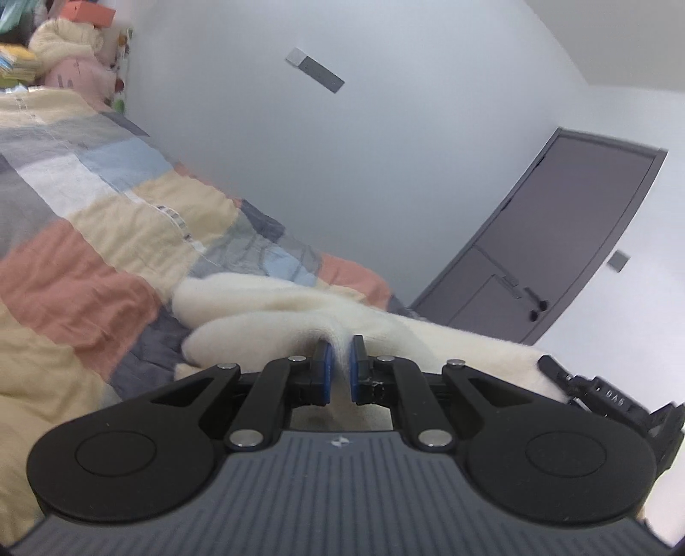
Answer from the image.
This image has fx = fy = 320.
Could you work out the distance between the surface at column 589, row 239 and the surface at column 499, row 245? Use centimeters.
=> approximately 64.3 centimeters
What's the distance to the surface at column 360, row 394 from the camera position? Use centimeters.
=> approximately 10.5 centimeters
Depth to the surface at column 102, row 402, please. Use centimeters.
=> approximately 24.5 centimeters
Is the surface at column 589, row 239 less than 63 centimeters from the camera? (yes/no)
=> no
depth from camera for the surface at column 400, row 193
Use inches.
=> approximately 76.7 inches
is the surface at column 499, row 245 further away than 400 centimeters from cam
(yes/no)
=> no
